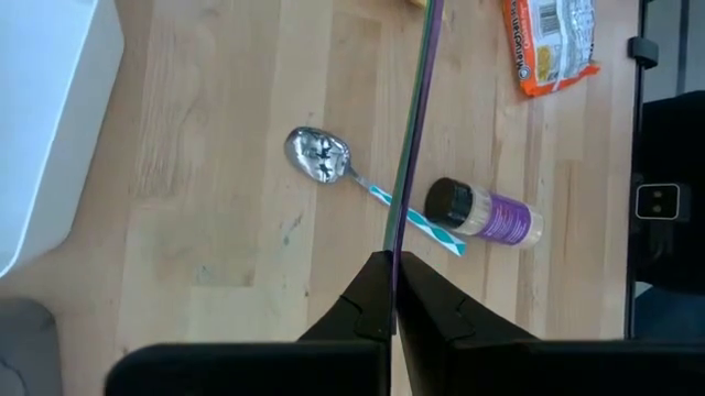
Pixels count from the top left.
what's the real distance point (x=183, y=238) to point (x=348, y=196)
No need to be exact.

14 cm

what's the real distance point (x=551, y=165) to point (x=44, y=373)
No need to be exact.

49 cm

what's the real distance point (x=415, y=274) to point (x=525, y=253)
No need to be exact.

36 cm

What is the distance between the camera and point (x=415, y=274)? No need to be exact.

9 cm

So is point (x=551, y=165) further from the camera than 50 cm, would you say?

no

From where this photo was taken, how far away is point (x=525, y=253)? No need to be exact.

40 cm

